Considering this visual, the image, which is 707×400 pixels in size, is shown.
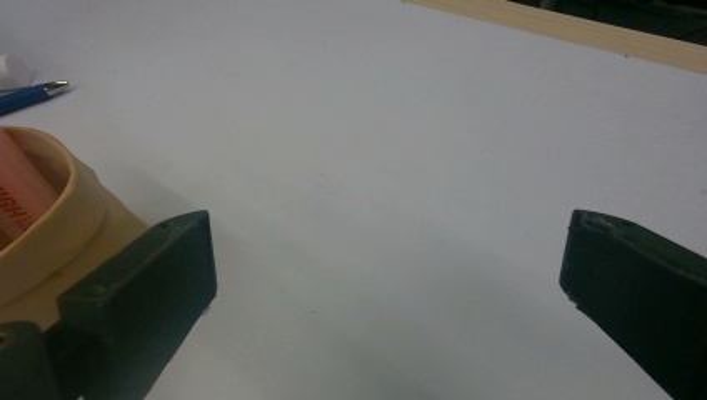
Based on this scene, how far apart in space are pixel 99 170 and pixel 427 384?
0.771ft

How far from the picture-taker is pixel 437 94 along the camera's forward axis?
0.267 m

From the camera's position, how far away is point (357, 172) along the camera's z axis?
0.736 feet

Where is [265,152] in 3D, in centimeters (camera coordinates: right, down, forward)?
(-5.7, -3.1, 23.9)

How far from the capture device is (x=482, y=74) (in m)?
0.279

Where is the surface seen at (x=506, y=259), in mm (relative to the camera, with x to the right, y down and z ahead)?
(78, 31, 184)

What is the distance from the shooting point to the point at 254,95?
0.276 meters

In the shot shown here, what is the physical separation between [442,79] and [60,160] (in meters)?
0.241

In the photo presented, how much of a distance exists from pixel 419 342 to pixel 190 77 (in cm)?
26.6

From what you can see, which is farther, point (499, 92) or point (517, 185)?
point (499, 92)

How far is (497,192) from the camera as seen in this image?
210 mm

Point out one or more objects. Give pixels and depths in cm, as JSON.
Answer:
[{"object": "cup", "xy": [50, 225], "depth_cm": 11.6}]

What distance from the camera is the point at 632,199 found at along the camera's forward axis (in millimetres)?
202

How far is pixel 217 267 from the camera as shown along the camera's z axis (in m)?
0.189

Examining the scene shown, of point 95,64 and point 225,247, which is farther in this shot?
point 95,64

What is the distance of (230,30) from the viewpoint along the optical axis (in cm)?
33.8

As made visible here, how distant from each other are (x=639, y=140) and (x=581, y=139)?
1.40 inches

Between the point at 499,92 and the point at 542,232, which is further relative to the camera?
the point at 499,92
